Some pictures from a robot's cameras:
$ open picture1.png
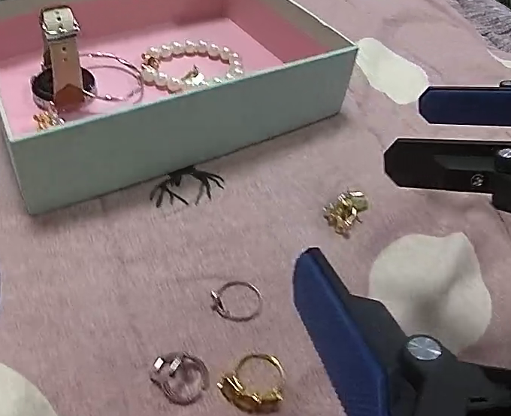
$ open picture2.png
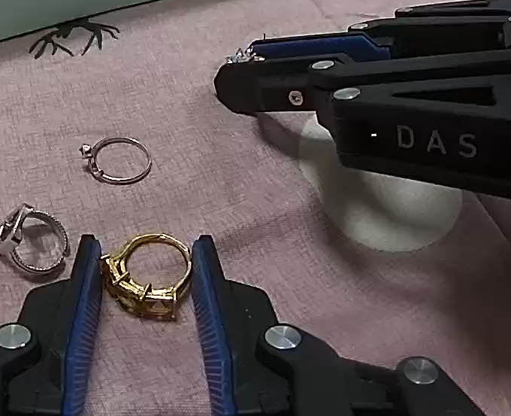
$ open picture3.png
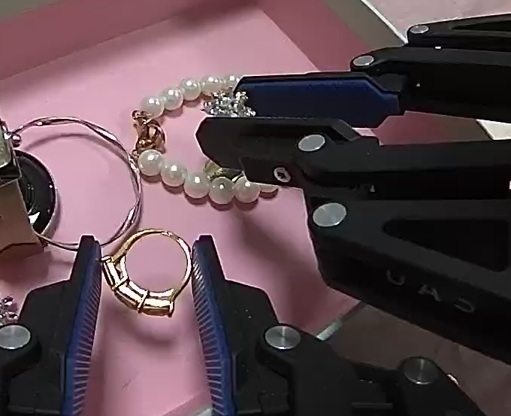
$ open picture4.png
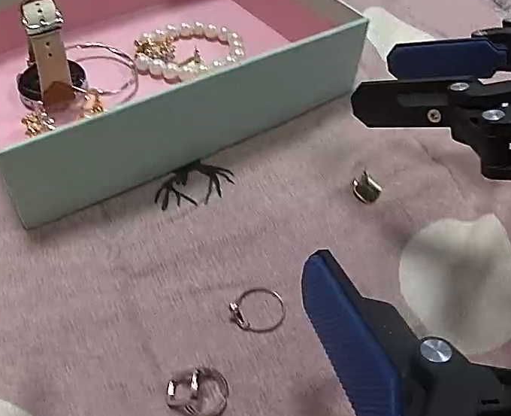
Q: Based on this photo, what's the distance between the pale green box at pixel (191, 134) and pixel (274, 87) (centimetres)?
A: 4.7
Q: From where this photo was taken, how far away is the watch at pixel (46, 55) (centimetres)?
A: 20.0
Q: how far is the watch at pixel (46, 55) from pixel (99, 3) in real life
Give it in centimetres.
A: 9.7
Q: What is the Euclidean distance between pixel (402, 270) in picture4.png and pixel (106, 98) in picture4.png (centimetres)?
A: 17.7
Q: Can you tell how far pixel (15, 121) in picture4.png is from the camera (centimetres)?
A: 21.9
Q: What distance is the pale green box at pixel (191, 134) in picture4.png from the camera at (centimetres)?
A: 20.3
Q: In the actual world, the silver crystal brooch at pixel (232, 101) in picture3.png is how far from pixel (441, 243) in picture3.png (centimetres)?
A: 9.9
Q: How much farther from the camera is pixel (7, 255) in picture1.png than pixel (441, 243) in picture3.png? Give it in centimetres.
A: 9.2
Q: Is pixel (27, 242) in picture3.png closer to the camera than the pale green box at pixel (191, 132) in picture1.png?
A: Yep.
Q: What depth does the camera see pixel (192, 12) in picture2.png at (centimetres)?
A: 19.4
